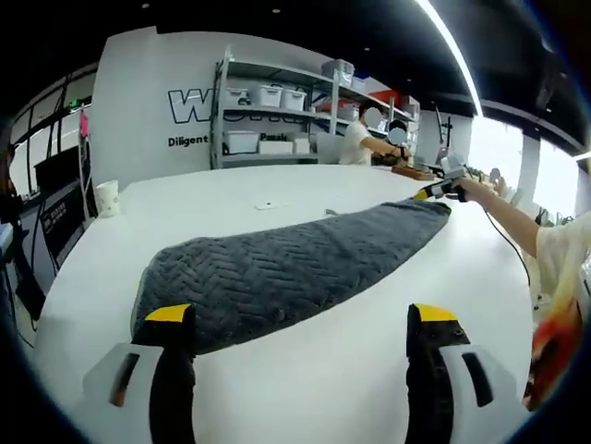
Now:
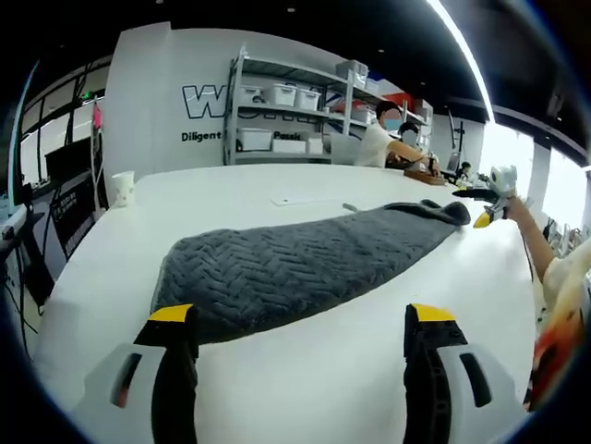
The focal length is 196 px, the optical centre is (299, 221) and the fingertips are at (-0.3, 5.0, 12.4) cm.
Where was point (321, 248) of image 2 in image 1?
[302, 253]
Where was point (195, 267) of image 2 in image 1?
[174, 279]
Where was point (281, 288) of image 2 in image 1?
[258, 297]
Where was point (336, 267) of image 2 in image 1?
[317, 273]
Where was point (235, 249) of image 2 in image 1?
[215, 258]
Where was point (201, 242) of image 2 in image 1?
[181, 252]
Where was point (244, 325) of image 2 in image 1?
[220, 337]
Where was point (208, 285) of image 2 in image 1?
[186, 296]
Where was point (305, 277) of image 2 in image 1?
[284, 285]
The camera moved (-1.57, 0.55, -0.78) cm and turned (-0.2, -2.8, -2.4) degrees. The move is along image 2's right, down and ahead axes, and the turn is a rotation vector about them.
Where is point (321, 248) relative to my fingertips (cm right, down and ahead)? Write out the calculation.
Same point in image 1: (302, 253)
Lens distortion: small
Corrected for the turn = (302, 253) rotated by (0.2, 2.8, 2.4) degrees = (310, 253)
Parallax in x = 310 - 321 = -11 px
Pixels from centre = 310 - 299 = 11 px
Depth = (focal length · move right - pixels from centre · move ahead) / parallax = (196 · (-1.57) - 11 · (-0.78)) / (-11) = (-307.72 - (-8.58)) / (-11) = -299.14 / (-11) = 27.2 cm
Right of the camera = (x - centre x) · depth / focal length = (321 - 299) · 27.2 / 196 = 3.1 cm
Down from the camera = (y - centre y) · depth / focal length = (248 - 221) · 27.2 / 196 = 3.7 cm
Offset = (right, down, depth) - fingertips = (3.1, 3.7, 27.2) - (-0.3, 5.0, 12.4) = (3.4, -1.3, 14.8) cm
Is that point where the fingertips would close? no
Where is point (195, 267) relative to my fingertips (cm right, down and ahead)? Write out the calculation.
Same point in image 1: (174, 279)
Lens distortion: too large to triangulate
Depth ≈ 19.3 cm
Right of the camera ≈ -11.6 cm
Down from the camera ≈ 5.1 cm
Offset = (right, down, depth) - fingertips = (-11.6, 5.1, 19.3) - (-0.3, 5.0, 12.4) = (-11.3, 0.1, 6.9) cm
Is that point where the fingertips would close? no
